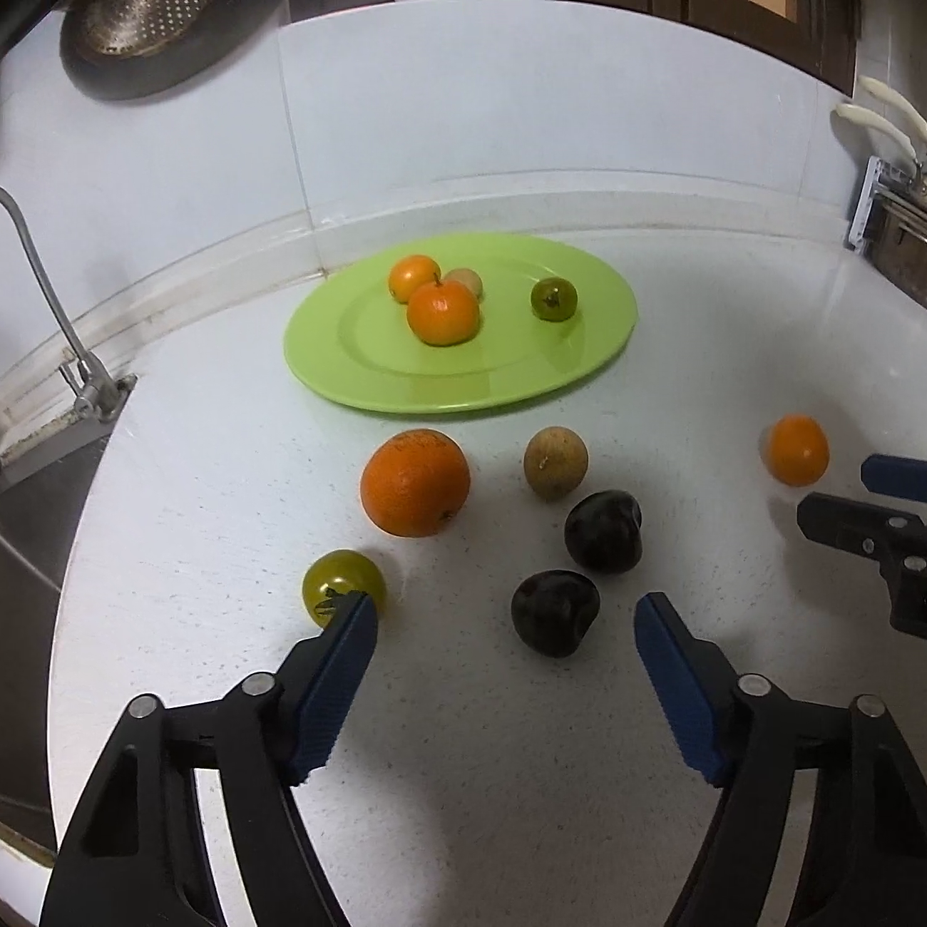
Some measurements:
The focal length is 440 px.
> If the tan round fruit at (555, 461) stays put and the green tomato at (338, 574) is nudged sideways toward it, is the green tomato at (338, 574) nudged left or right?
Right
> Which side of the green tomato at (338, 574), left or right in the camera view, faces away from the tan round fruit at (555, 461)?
Left
